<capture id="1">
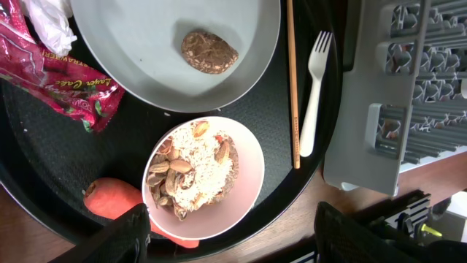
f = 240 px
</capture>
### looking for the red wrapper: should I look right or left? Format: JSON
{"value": "left"}

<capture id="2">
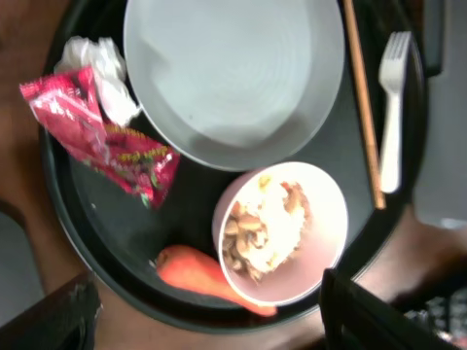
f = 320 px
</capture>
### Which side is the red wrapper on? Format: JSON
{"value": "left"}

